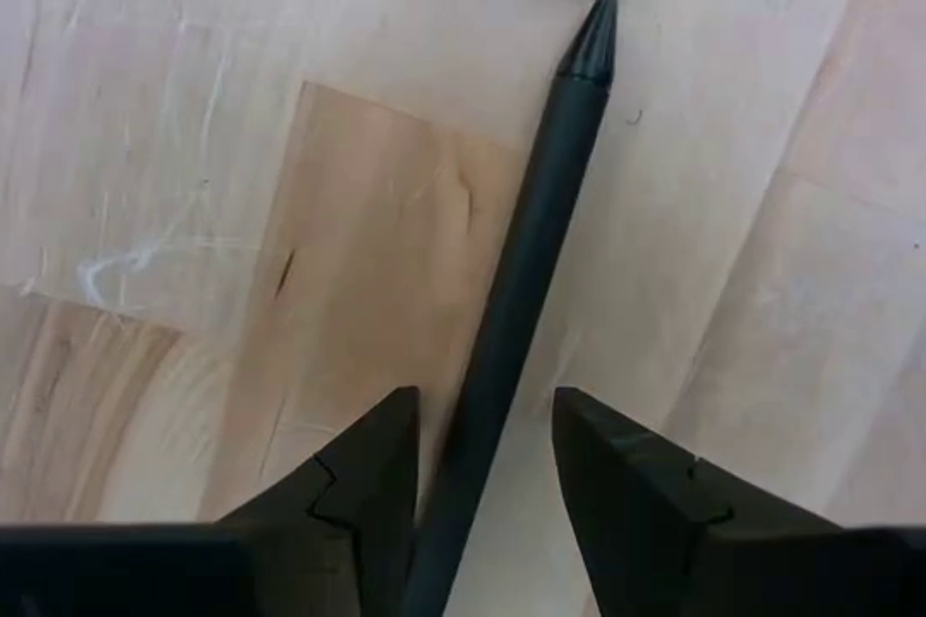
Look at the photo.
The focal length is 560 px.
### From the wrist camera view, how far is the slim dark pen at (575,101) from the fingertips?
That's about 6 cm.

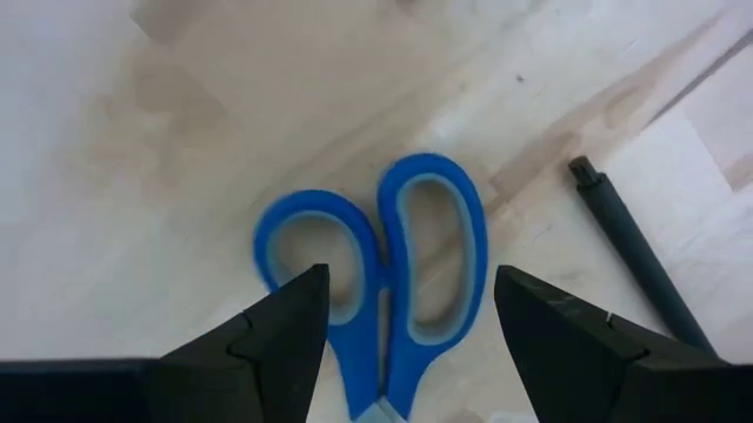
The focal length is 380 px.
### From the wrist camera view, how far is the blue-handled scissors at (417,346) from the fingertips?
That's about 4 cm.

